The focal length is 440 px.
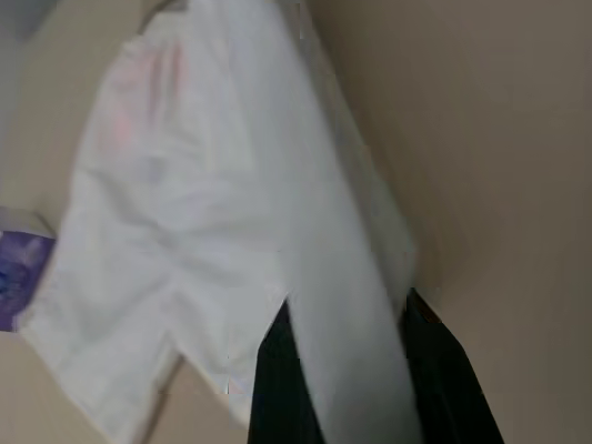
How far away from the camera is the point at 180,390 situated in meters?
0.269

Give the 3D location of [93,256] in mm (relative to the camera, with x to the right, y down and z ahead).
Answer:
(-180, 31, 387)

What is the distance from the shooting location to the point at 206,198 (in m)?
0.295

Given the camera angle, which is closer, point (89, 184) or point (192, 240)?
point (192, 240)

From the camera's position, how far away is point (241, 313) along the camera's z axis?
250 millimetres

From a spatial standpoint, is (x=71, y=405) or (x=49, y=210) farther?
(x=49, y=210)

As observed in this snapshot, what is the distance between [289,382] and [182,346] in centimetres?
23.1

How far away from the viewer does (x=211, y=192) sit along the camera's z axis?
0.291m

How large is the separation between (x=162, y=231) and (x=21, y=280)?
260mm

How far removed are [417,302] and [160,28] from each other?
1.343ft

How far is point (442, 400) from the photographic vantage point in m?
0.061

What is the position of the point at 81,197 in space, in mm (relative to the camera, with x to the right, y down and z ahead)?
(-212, -25, 433)

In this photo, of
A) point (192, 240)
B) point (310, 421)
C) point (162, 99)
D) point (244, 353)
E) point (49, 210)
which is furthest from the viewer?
point (49, 210)

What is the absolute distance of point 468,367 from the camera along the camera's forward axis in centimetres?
6.5

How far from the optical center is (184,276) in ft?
0.957

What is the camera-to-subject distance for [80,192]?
1.431ft

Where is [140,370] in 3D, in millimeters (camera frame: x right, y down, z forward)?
(-107, 102, 297)

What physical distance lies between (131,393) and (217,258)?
118 mm

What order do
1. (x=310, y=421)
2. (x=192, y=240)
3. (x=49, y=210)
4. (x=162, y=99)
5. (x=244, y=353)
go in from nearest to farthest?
(x=310, y=421) → (x=244, y=353) → (x=192, y=240) → (x=162, y=99) → (x=49, y=210)

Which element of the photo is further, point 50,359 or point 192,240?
point 50,359

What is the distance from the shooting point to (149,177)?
0.356m

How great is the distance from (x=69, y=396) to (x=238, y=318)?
0.672 ft

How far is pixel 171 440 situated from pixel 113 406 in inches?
2.78
